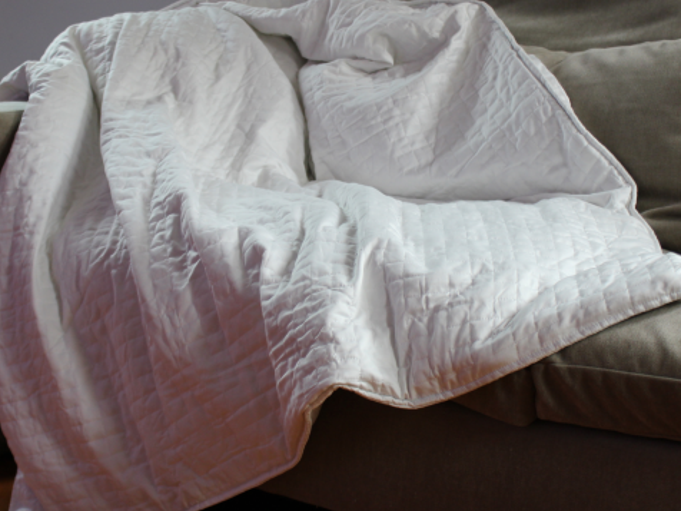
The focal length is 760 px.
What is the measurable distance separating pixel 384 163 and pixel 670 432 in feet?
1.96

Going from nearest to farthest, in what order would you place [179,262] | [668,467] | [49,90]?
[668,467]
[179,262]
[49,90]

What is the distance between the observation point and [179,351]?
0.84m

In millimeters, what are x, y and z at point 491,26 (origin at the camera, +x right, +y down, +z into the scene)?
(251, -382, 1275)

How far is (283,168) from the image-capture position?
3.80 feet

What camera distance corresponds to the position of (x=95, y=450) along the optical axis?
35.6 inches

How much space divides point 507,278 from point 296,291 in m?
0.22

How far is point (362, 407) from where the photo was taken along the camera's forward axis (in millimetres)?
829

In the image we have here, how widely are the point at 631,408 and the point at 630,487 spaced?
79 mm

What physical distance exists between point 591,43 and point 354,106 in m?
0.45

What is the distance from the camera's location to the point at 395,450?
82 centimetres

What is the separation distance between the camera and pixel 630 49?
1.23 m

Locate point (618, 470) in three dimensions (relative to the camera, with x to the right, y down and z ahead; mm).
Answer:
(271, 209, 749)

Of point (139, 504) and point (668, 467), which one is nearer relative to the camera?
point (668, 467)

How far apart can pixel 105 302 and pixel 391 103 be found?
55cm

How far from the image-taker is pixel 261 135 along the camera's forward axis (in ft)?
3.82

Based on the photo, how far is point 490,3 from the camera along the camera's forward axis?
1457 mm

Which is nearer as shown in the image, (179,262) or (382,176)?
(179,262)

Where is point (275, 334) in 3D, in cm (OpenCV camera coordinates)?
(-7, 8, 78)

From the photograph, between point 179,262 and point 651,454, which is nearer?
point 651,454

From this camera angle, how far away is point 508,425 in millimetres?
788

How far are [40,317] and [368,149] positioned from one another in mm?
542

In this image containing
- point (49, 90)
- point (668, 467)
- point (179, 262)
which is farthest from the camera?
point (49, 90)
